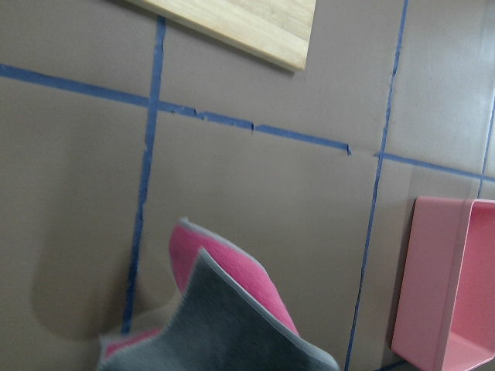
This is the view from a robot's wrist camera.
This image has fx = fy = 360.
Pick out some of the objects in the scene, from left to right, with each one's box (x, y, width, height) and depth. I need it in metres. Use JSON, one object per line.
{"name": "wooden board", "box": [128, 0, 188, 70], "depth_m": 0.423}
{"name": "pink plastic box", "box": [392, 197, 103, 174], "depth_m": 0.602}

